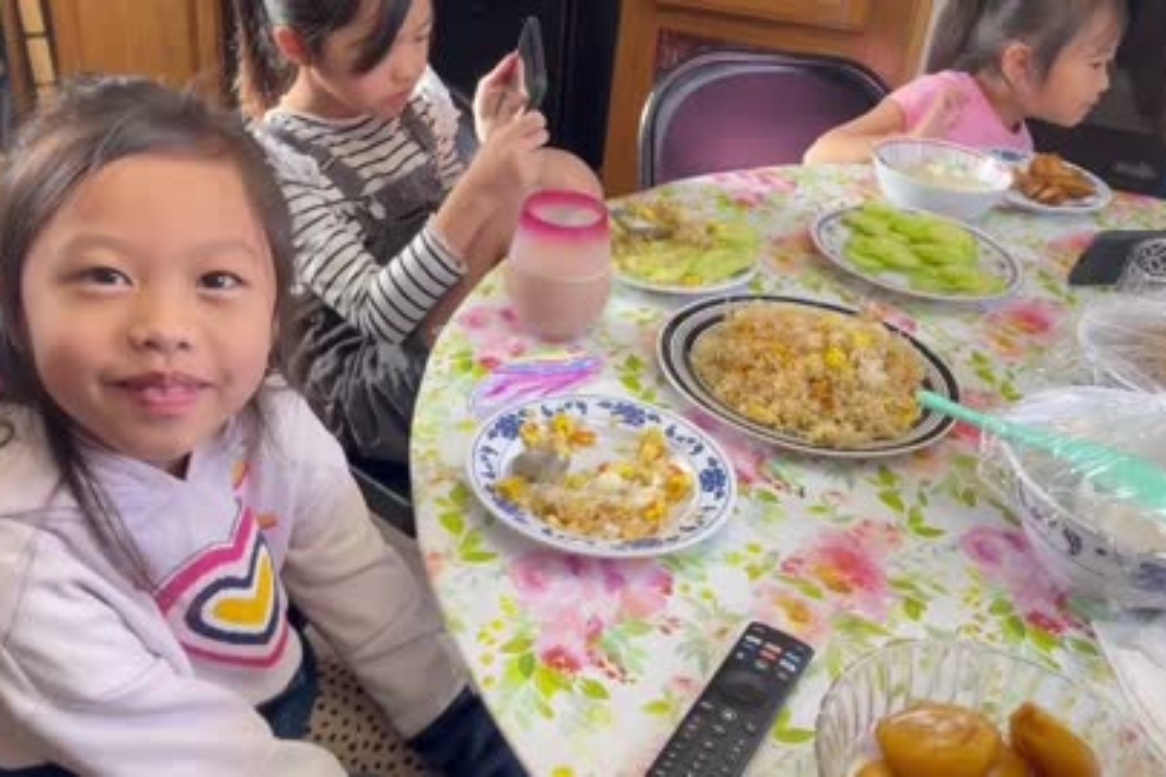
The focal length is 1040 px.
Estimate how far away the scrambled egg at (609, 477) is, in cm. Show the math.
Opposite edges: (509, 465), (693, 492)
True size ≈ 14.6 cm
Size in pixels = sqrt((693 - 509)^2 + (492 - 465)^2) = 186 px
Depth = focal length * true size / size in pixels = 1040 * 14.6 / 186 = 81.6 cm
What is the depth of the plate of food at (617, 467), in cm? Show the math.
Opposite edges: (467, 475), (736, 475)
True size ≈ 21.7 cm
Size in pixels = 736 - 467 = 269 px
Depth = focal length * true size / size in pixels = 1040 * 21.7 / 269 = 83.9 cm
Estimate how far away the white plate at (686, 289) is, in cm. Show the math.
Opposite edges: (614, 280), (754, 277)
True size ≈ 15.4 cm
Size in pixels = sqrt((754 - 614)^2 + (280 - 277)^2) = 140 px
Depth = focal length * true size / size in pixels = 1040 * 15.4 / 140 = 114.4 cm
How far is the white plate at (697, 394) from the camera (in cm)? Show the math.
Opposite edges: (659, 333), (959, 398)
True size ≈ 29.8 cm
Size in pixels = sqrt((959 - 659)^2 + (398 - 333)^2) = 307 px
Depth = focal length * true size / size in pixels = 1040 * 29.8 / 307 = 101.0 cm
